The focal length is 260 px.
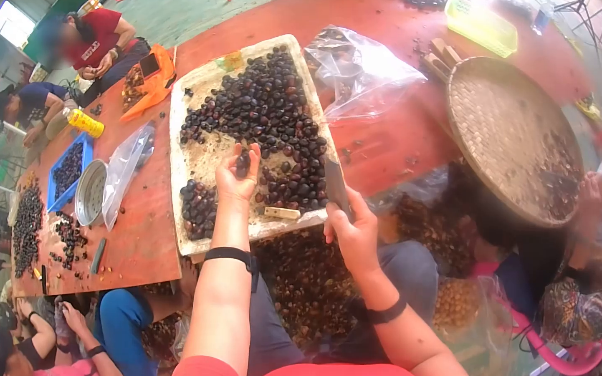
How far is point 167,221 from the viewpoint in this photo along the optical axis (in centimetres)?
63.6

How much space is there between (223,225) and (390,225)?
0.671m

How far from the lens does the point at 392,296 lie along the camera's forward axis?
13.71 inches

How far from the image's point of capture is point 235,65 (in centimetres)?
74.7

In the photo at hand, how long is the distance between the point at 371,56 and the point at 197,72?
1.869ft

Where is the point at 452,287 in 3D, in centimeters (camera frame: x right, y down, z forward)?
(52.8, 33.7, 72.7)

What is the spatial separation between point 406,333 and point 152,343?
130.4 cm

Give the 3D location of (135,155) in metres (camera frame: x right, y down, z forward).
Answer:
(-0.472, -0.098, 0.621)

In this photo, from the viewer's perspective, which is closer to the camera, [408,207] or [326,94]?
[326,94]

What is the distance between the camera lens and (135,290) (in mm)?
1018

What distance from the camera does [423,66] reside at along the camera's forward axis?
24.89 inches

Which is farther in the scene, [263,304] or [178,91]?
[178,91]

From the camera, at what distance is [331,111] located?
614 mm

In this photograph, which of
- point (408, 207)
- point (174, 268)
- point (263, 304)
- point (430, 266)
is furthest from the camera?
point (408, 207)

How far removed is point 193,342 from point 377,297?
0.269 m

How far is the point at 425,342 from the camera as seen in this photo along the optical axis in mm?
323

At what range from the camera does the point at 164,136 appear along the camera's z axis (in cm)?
73.3

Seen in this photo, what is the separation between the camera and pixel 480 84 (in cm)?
58.1

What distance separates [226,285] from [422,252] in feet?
1.138

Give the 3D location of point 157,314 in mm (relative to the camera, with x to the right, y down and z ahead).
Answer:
(-727, 635, 1033)

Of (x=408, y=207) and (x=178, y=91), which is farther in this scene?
(x=408, y=207)

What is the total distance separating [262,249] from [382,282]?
69.5 cm

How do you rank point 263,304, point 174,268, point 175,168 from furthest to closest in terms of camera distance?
point 175,168 > point 174,268 > point 263,304
